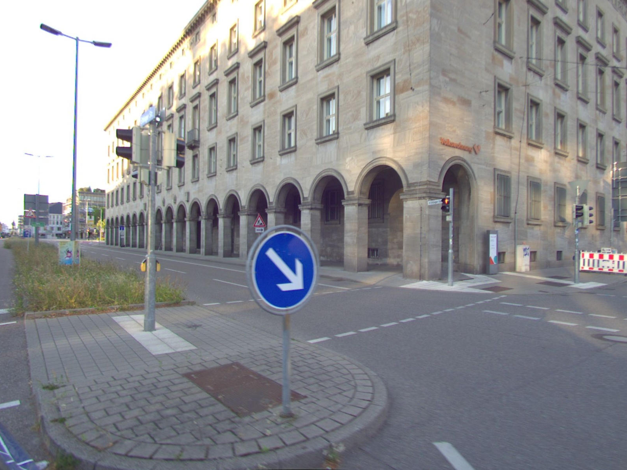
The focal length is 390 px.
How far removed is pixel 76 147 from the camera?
47.1 ft

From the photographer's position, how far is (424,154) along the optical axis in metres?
15.5

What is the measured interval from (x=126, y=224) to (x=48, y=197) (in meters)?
18.3

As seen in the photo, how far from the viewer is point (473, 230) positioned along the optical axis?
1736 centimetres

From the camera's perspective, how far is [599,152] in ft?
90.9

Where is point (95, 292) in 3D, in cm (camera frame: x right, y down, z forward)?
(-461, 118, 815)

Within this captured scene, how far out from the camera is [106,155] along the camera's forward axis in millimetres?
67167

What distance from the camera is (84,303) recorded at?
7823 millimetres

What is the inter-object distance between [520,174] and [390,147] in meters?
7.85

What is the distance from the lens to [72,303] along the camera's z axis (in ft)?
24.4

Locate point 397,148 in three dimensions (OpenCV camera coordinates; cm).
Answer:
(353, -352, 1649)

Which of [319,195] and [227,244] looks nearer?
[319,195]

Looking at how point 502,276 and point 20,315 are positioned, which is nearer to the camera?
point 20,315

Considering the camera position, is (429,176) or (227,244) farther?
(227,244)

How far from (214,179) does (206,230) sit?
4353 millimetres

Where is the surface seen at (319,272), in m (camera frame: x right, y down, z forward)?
(0.27, 1.71, 18.29)

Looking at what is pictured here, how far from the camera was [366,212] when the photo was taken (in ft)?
61.3

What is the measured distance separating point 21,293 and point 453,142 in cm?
1537

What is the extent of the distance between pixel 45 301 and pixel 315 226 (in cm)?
1509

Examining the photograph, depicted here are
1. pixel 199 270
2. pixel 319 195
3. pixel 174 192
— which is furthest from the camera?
pixel 174 192

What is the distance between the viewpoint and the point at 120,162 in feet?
191

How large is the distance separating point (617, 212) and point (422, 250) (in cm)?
1700

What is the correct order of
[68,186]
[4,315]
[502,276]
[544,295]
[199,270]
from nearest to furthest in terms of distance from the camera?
[4,315] < [544,295] < [68,186] < [502,276] < [199,270]
